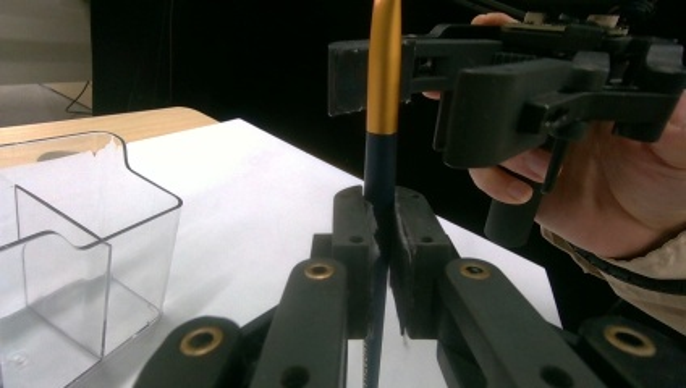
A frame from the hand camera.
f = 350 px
1. Which is the closer of the two, the spot at (80, 212) or the spot at (343, 20)?
the spot at (80, 212)
2. What distance separates the spot at (46, 152) from the camera? Report lengths in inches. Roughly is fine.
about 6 in
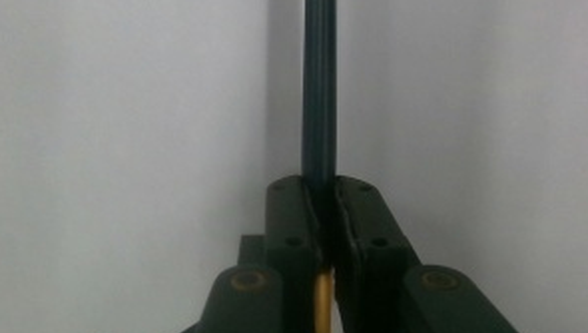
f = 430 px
3. Which is the closer of the two, the spot at (541, 262) or the spot at (327, 48)?
the spot at (327, 48)
4. What distance separates the spot at (379, 38) from the camera? Report lengths in inches. Roughly is fine.
about 5 in
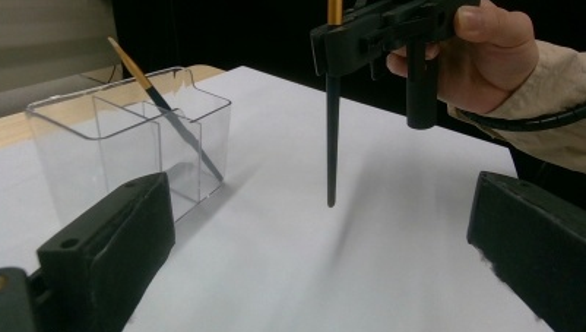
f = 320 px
5. Which is the closer of the two, the spot at (512, 316) or the spot at (279, 161)?
the spot at (512, 316)
6. What distance separates the spot at (75, 18) from the camera? Report lengths in inches. Roughly is fine.
about 54 in
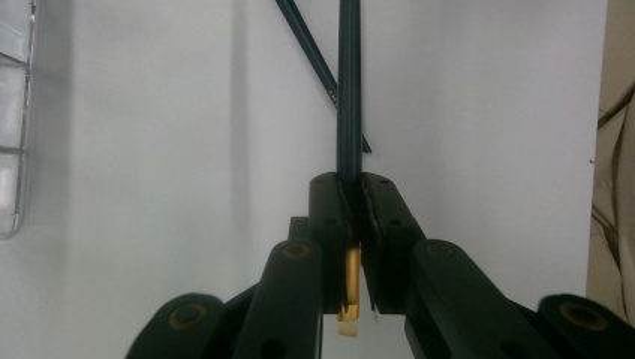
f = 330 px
7. What distance separates the spot at (459, 45) from the camera? Report lengths in inches. Roughly is fine.
about 7 in
